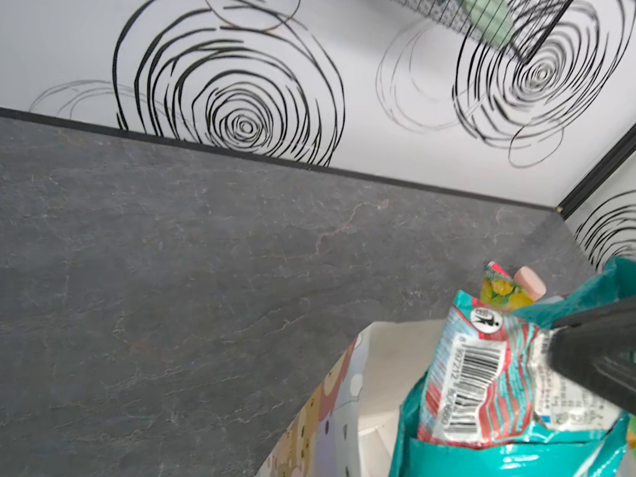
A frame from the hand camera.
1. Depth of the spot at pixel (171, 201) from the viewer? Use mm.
546 mm
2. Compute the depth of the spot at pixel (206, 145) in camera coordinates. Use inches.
26.2 in
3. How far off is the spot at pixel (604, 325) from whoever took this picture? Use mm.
120 mm
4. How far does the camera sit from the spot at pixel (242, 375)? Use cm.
42.7 cm
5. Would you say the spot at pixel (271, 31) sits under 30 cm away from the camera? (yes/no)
No
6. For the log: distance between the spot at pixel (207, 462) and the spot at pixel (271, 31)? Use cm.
49.0 cm
